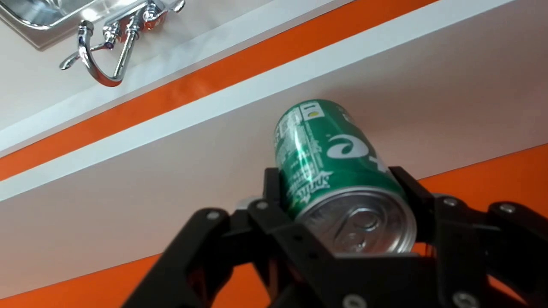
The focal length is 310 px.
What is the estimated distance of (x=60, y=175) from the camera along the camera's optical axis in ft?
0.865

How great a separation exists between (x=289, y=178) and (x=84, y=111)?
2.506ft

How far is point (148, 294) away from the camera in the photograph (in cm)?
8.1

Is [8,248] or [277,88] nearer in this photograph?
[277,88]

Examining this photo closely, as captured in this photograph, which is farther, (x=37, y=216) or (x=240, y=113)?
(x=37, y=216)

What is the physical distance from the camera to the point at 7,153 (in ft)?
2.664

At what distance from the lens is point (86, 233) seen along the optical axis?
0.350 metres

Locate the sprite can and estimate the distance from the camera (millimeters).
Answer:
[338, 170], 136 millimeters

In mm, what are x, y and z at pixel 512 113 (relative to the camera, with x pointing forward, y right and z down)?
(268, 202, -32)

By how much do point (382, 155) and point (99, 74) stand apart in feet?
1.519

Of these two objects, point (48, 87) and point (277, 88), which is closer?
point (277, 88)

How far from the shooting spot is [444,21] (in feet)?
0.631

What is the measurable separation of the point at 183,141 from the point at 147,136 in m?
0.028

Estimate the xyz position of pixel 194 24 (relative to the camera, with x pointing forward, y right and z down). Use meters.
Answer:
(0.706, -0.187, -0.285)

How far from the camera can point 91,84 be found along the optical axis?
2.601 ft

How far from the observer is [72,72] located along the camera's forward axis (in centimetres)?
76.4

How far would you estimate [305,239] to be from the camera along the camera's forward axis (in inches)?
3.72

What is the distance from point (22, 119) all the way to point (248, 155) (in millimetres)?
901
